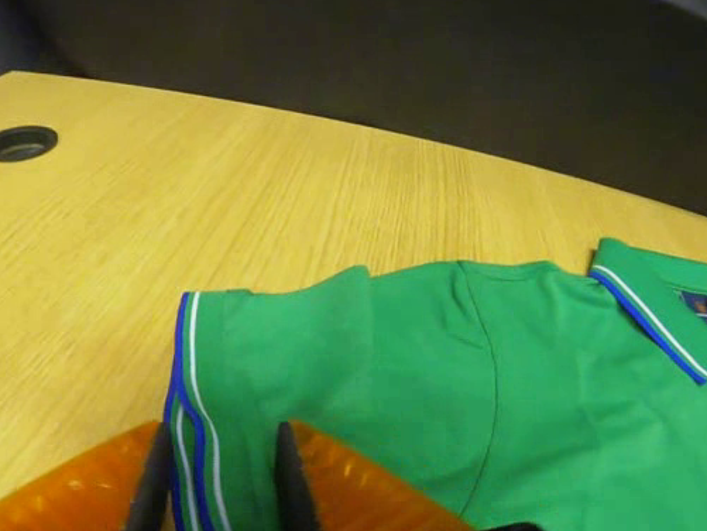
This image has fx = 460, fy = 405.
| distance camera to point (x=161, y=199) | 217 mm |
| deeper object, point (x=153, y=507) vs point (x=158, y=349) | point (x=158, y=349) |
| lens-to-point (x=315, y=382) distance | 156 mm |
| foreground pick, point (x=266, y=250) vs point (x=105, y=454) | point (x=105, y=454) |
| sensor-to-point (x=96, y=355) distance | 144 mm |
